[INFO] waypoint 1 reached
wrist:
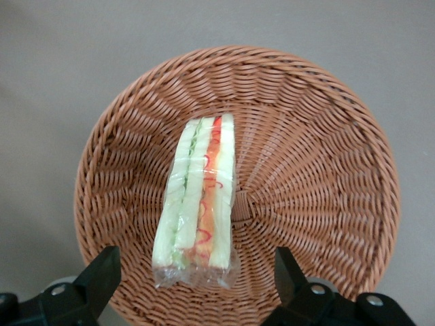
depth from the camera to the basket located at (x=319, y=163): 27 cm
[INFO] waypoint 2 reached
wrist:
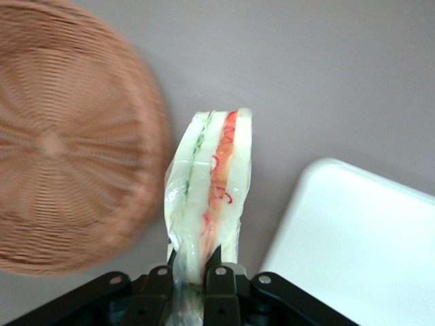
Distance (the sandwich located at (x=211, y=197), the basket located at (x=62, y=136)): 25 cm
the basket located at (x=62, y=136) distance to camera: 31 cm
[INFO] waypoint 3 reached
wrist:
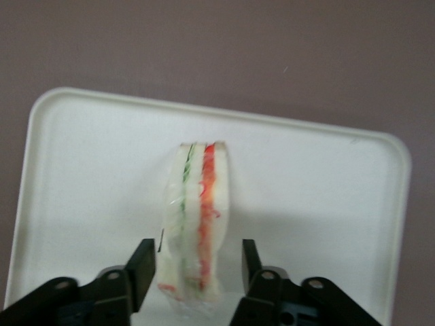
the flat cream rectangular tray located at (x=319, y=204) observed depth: 27 cm
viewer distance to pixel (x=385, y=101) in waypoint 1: 27 cm
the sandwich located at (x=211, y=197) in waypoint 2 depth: 14 cm
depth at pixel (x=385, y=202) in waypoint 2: 32 cm
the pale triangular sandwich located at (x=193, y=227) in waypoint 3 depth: 20 cm
